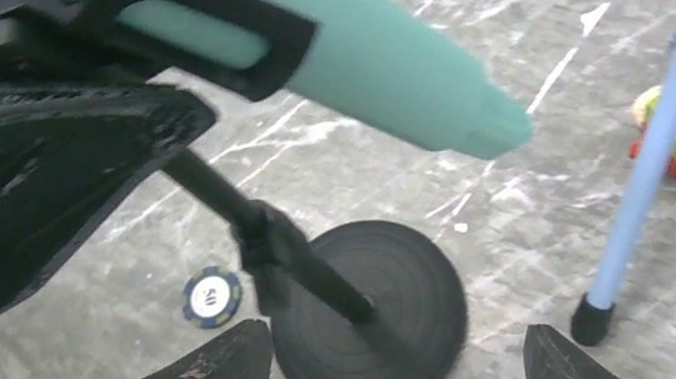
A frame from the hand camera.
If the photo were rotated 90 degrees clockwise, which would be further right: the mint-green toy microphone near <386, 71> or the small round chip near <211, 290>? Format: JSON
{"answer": "the mint-green toy microphone"}
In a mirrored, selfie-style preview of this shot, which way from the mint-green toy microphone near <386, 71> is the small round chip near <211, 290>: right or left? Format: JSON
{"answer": "right"}
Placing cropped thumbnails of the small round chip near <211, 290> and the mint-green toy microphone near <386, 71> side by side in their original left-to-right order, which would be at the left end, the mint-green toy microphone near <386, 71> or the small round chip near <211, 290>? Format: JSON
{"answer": "the small round chip"}
